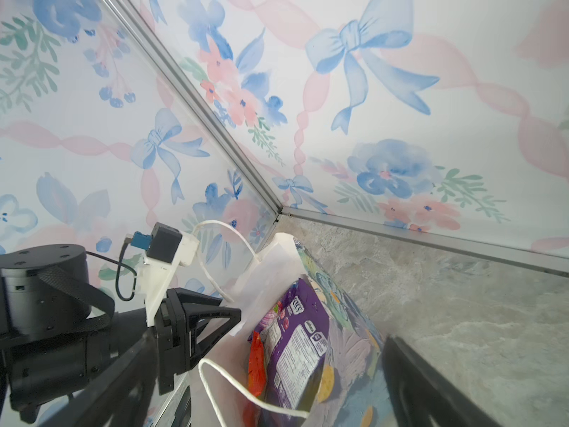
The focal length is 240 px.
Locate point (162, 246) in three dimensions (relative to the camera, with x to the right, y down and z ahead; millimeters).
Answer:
(-125, 31, 237)

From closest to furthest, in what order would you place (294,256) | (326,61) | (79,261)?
(79,261)
(294,256)
(326,61)

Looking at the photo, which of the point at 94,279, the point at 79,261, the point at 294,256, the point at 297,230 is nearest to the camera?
the point at 79,261

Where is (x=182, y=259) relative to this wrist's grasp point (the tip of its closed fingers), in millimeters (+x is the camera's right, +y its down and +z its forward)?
(-102, -5, 154)

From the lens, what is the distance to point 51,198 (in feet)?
1.362

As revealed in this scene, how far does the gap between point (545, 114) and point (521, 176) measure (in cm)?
8.9

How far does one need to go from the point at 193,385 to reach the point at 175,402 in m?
0.440

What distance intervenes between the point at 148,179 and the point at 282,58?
1.247ft

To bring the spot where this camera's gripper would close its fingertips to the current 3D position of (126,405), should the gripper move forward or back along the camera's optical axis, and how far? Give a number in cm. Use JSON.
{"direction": "back", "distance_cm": 3.2}

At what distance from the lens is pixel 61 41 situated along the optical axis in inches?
16.12

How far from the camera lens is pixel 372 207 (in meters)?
0.554

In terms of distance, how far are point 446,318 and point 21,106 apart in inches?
30.67

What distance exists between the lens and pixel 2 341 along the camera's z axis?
17.1 centimetres

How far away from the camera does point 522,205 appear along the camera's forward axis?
0.365 m

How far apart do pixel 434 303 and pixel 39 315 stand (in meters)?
0.516

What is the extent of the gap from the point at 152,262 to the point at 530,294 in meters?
0.515

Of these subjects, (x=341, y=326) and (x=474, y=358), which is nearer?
(x=341, y=326)

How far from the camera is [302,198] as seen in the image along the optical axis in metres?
0.701

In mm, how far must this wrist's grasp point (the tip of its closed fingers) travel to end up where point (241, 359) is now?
283

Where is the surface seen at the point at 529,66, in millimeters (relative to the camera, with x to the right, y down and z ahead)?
(241, -136, 252)

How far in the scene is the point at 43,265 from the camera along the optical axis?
7.07 inches

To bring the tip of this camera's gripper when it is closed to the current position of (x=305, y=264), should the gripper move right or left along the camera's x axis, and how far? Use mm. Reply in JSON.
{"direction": "right", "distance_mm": 29}

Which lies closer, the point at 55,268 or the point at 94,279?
the point at 55,268

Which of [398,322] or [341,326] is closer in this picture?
[341,326]

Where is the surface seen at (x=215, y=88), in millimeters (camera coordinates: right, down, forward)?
(-156, -260, 526)

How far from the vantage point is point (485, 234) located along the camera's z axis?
44.0 cm

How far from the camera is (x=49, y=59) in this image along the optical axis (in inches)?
15.73
